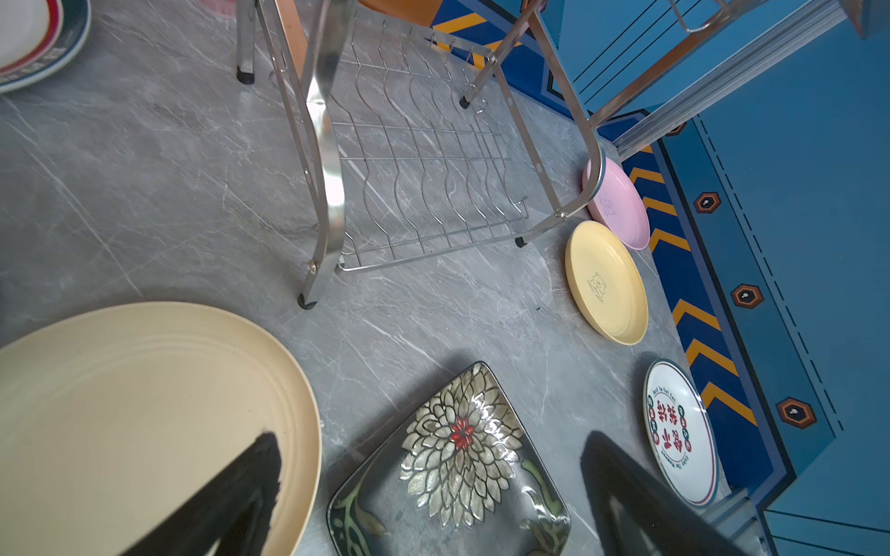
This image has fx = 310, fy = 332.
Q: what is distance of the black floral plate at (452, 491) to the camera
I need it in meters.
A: roughly 0.298 meters
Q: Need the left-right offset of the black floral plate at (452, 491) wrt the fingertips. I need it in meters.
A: right by 0.020 meters
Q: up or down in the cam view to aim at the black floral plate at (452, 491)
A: down
